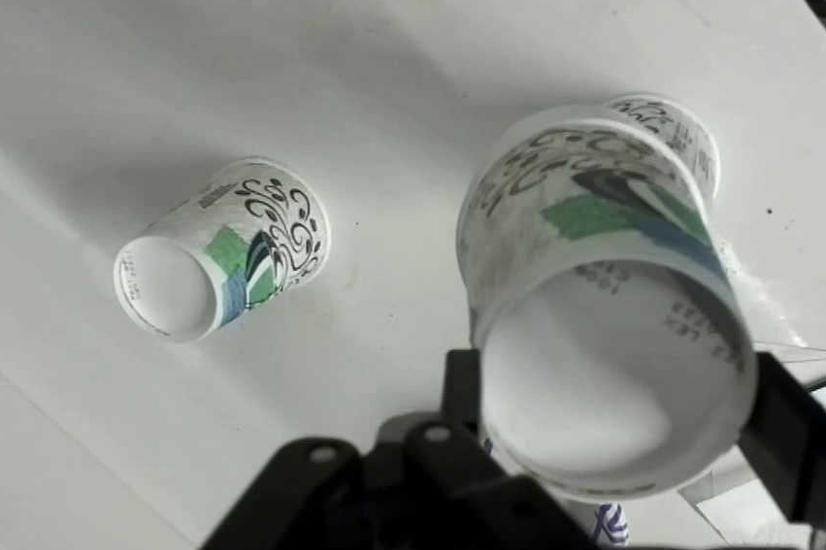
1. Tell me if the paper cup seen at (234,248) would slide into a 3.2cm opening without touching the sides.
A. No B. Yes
A.
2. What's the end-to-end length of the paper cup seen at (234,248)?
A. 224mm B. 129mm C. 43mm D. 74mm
B.
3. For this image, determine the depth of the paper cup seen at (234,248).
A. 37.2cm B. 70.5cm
A.
